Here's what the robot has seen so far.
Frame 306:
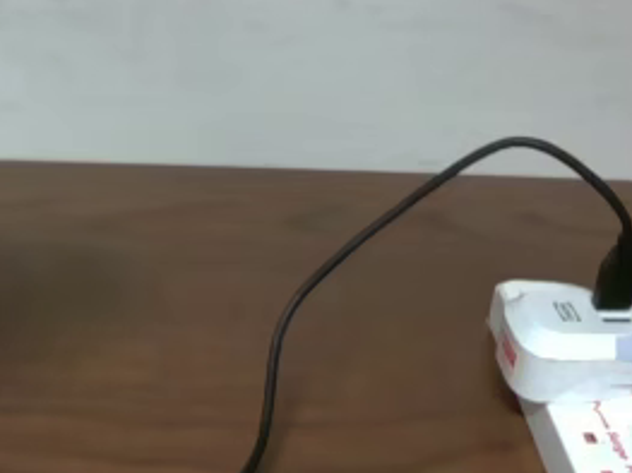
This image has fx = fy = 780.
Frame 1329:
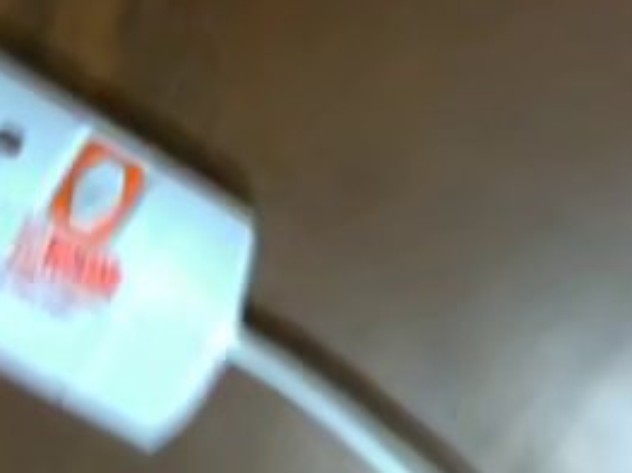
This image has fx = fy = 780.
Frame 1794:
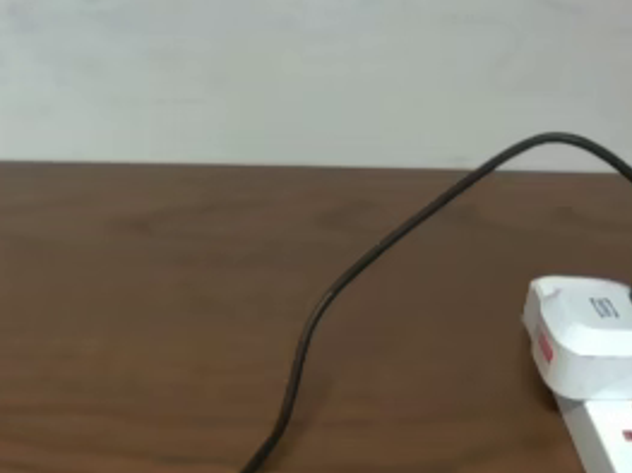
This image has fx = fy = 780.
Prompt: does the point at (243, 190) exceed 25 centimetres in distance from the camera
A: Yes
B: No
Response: A: Yes

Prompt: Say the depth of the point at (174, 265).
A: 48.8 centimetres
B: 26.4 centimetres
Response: A: 48.8 centimetres

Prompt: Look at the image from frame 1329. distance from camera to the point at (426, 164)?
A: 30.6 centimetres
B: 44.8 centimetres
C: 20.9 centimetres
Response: C: 20.9 centimetres

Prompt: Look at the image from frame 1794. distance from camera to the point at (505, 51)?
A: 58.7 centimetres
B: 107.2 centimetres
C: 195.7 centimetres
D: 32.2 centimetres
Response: A: 58.7 centimetres

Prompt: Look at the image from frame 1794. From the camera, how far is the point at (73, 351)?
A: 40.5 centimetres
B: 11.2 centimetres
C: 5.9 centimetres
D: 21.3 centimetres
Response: A: 40.5 centimetres

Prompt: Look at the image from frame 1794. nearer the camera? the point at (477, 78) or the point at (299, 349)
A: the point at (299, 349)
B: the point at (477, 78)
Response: A: the point at (299, 349)

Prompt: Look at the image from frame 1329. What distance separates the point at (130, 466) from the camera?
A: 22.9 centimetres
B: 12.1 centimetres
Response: A: 22.9 centimetres

